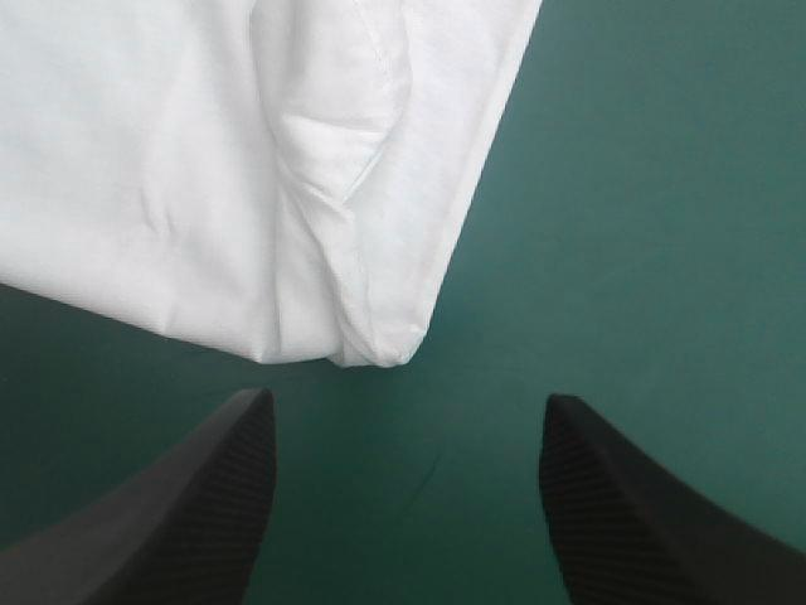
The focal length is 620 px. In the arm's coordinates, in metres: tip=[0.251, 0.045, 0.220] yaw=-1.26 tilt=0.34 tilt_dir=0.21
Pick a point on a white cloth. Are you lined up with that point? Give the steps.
White cloth: at (242, 177)
Where the gripper would land: (392, 345)
Error right in the image ≈ -0.061 m
Error up in the image ≈ 0.066 m
Image right, in the arm's axes = (cos(yaw), sin(yaw)) = (cos(-1.26), sin(-1.26)) = (0.306, -0.952)
Image up, in the arm's axes = (-sin(yaw), cos(yaw)) = (0.952, 0.306)
Move = error right × image right + error up × image up = -0.061 × (0.306, -0.952) + 0.066 × (0.952, 0.306) = (0.044, 0.078) m
New position = tip + move = (0.251, 0.045) + (0.044, 0.078) = (0.295, 0.123) m
Length of the move = √(0.044² + 0.078²) = 0.090 m
Lined up (within 0.02 m)? 0.090 ≥ 0.02, so no
